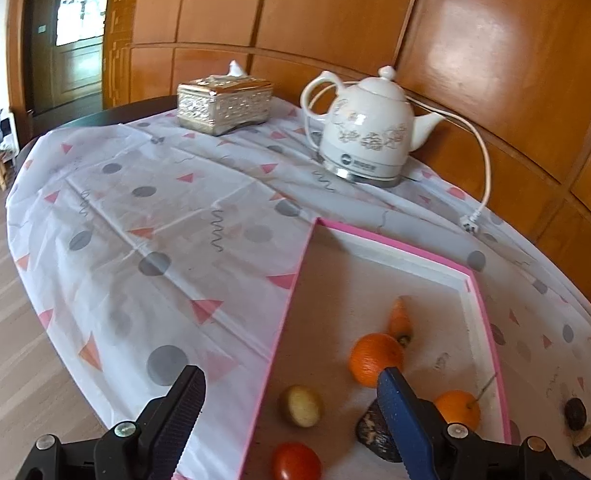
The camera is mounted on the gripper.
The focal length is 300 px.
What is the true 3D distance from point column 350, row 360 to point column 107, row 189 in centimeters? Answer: Estimated: 35.6 centimetres.
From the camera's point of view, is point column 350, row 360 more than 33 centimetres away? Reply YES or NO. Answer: NO.
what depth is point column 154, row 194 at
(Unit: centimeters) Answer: 33.7 centimetres or so.
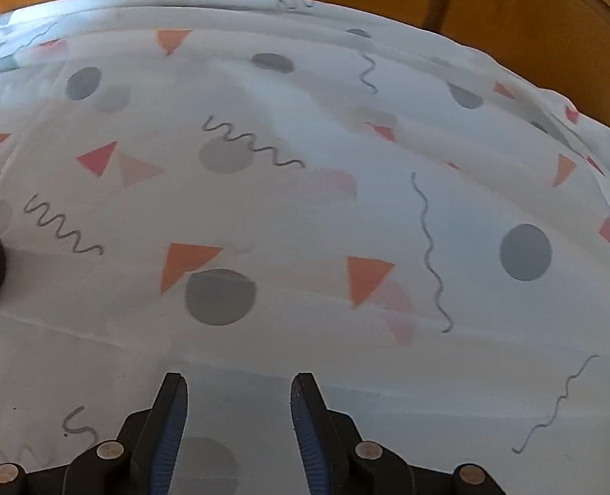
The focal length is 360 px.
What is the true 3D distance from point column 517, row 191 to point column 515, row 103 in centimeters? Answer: Estimated: 13.7 centimetres.
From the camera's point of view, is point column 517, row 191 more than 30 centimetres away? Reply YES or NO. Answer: NO.
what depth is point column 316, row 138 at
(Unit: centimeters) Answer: 20.5 centimetres or so.
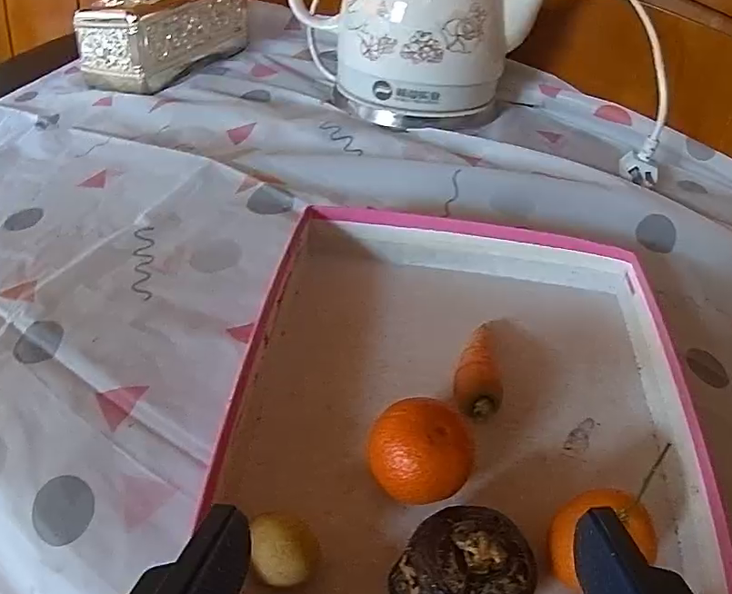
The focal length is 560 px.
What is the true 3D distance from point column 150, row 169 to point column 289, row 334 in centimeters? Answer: Estimated: 21.2 centimetres.
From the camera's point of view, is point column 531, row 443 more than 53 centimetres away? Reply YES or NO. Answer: NO.
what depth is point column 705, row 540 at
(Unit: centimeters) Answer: 17.1 centimetres or so.
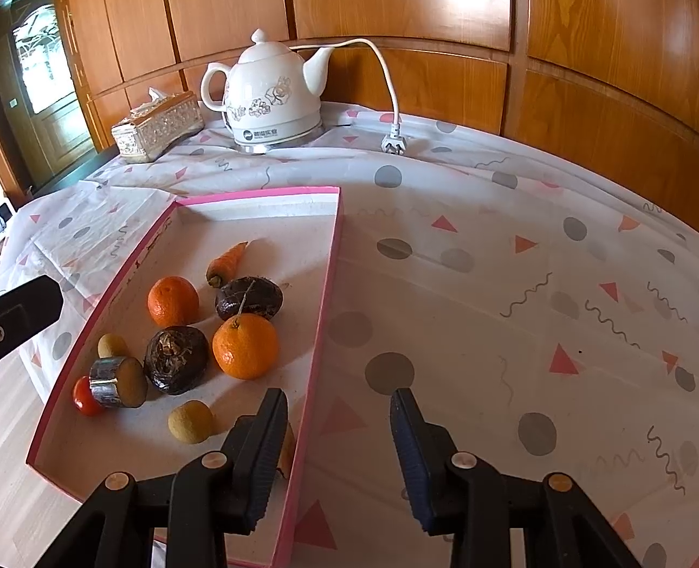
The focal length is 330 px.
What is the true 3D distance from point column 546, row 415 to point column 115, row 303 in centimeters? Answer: Estimated: 34.1 centimetres.
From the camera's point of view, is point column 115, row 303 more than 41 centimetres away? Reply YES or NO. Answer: NO.
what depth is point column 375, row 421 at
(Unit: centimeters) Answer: 17.9 centimetres or so.
